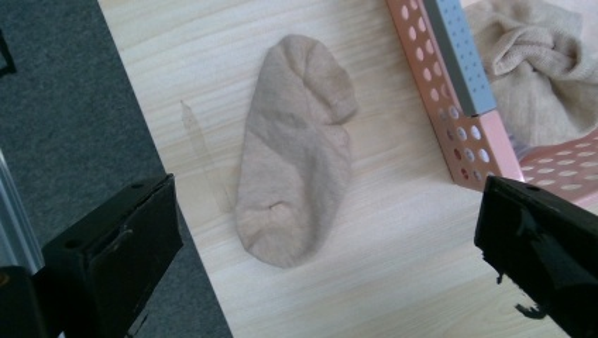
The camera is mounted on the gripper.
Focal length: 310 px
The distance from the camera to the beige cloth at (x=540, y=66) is 192 millimeters.
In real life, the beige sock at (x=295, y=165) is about 175 millimeters long.
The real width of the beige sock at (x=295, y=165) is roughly 81 millimeters.
